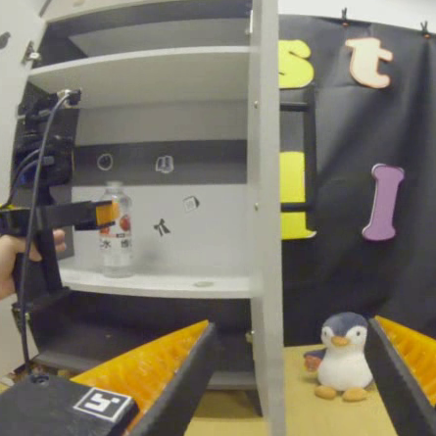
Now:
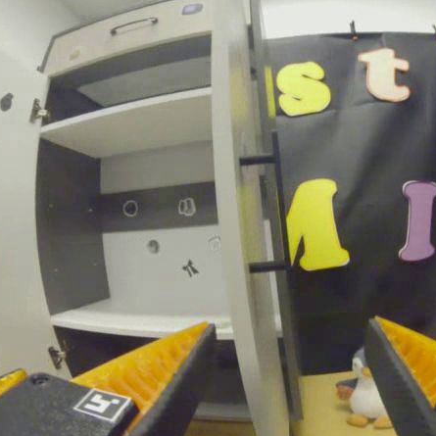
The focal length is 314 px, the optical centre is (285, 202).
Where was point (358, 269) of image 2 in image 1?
[321, 243]
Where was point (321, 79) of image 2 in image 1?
[307, 58]
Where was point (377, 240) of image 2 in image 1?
[342, 217]
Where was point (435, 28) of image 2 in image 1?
[422, 26]
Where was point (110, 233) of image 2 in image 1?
[80, 186]
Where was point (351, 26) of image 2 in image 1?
[343, 13]
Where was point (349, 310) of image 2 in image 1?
[311, 282]
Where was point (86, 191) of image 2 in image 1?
[62, 140]
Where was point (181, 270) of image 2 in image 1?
[152, 229]
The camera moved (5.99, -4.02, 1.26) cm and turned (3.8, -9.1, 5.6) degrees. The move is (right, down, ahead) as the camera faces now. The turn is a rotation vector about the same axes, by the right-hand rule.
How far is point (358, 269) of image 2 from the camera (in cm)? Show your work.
Match in image 1: (321, 243)
Lens distortion: too large to triangulate
Depth ≈ 94.8 cm
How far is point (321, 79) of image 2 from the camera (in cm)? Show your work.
Match in image 1: (307, 58)
Lens distortion: too large to triangulate
Depth ≈ 106.0 cm
